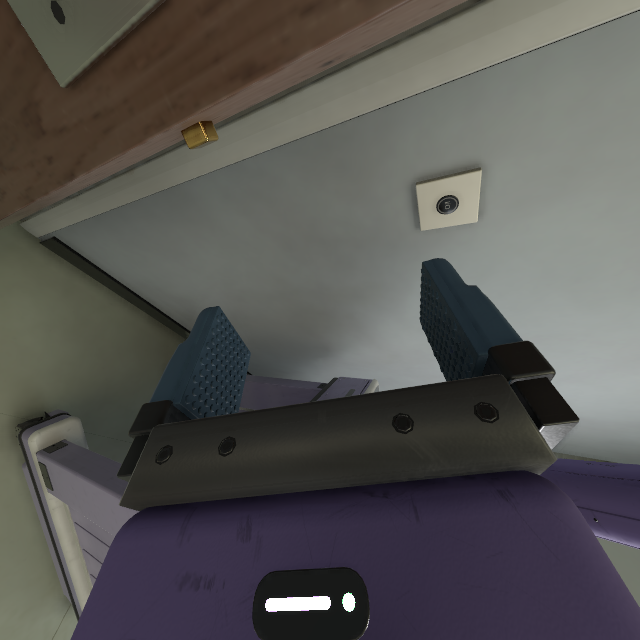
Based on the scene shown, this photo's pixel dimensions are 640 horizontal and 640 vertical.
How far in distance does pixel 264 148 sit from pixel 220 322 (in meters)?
0.396

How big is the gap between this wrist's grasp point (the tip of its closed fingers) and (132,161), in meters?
0.226

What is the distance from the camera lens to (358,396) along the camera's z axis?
66 millimetres

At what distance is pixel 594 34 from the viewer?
0.802 feet

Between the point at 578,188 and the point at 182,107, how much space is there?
1.569 feet

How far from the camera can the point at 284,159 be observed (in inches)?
16.36

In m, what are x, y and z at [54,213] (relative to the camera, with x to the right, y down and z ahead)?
(-0.704, -0.282, 0.687)

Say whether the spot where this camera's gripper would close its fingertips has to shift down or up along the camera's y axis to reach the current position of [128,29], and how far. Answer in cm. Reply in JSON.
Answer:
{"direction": "up", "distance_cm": 14.6}

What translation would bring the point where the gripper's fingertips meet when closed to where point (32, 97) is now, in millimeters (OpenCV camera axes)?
(-205, -154, 52)

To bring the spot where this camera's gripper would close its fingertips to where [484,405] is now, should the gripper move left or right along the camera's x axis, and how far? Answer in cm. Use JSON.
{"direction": "right", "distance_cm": 3.4}

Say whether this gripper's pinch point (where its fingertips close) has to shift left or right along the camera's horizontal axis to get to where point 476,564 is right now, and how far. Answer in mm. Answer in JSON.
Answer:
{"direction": "right", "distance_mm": 22}

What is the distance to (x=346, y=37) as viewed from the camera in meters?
0.112

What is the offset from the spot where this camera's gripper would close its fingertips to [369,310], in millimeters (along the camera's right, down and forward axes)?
(133, -23, 576)

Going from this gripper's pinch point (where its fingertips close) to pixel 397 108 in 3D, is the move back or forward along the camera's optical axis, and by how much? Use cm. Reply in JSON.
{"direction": "forward", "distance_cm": 19.5}

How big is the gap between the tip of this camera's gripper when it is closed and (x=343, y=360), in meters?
0.927

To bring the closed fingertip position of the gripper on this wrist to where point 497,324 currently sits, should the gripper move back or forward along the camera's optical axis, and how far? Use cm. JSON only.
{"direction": "back", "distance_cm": 5.2}

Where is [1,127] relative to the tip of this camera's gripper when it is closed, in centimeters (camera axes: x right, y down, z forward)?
(-26.1, -15.4, 8.0)

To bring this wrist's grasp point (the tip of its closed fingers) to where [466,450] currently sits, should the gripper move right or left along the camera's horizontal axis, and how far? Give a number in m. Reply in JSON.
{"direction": "right", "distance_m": 0.027}

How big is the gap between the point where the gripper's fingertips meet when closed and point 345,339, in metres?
0.760

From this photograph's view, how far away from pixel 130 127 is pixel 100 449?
3.930 feet
